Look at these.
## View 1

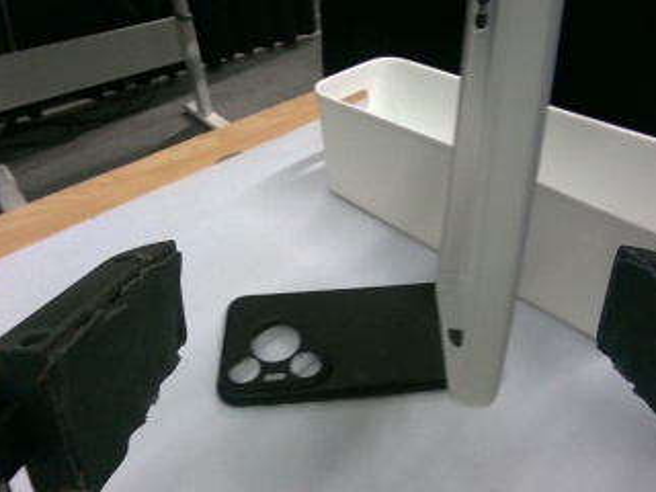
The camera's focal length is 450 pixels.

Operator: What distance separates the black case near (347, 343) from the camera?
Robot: 0.3 metres
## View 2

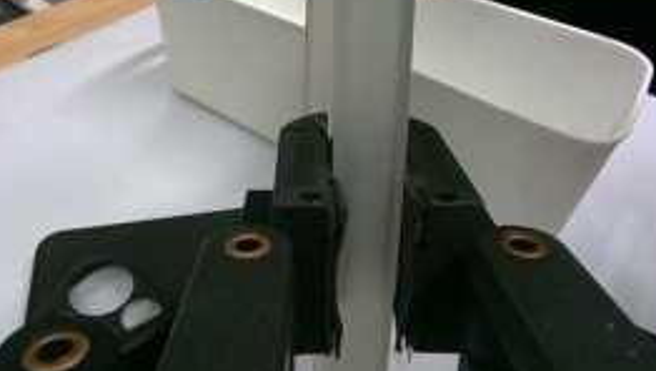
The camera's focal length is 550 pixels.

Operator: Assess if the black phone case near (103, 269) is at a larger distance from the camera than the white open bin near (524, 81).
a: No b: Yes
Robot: a
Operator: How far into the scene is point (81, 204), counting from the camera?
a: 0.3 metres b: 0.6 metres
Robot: a
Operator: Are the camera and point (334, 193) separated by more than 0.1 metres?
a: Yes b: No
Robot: b
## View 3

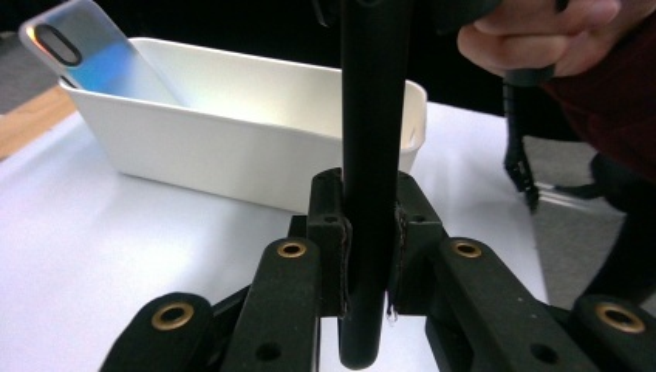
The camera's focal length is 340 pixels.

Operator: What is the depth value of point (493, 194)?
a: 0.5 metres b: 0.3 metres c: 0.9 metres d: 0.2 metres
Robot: b
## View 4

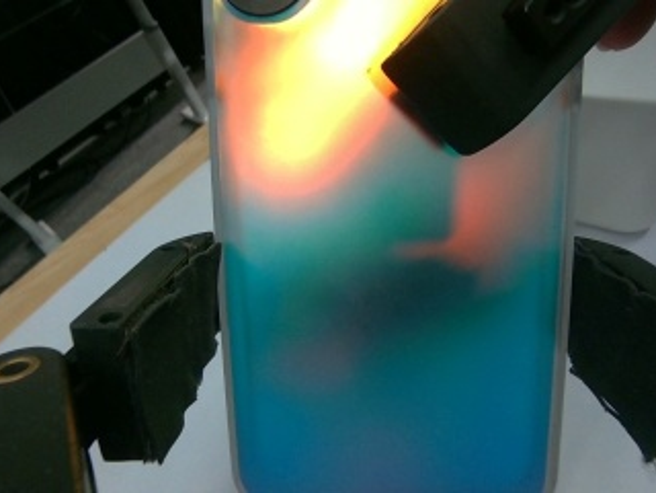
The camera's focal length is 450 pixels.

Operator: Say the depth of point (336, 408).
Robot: 0.1 metres
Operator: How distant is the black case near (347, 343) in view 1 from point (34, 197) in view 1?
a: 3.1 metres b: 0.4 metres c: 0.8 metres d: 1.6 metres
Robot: d
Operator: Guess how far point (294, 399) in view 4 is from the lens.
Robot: 0.1 metres
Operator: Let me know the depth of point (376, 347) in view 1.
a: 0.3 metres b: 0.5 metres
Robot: a
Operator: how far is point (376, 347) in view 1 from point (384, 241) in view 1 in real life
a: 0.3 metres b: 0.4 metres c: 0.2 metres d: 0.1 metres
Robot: d
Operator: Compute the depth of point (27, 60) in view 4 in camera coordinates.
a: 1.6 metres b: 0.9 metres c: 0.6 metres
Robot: a
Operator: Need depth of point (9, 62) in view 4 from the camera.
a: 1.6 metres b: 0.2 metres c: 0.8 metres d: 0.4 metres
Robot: a
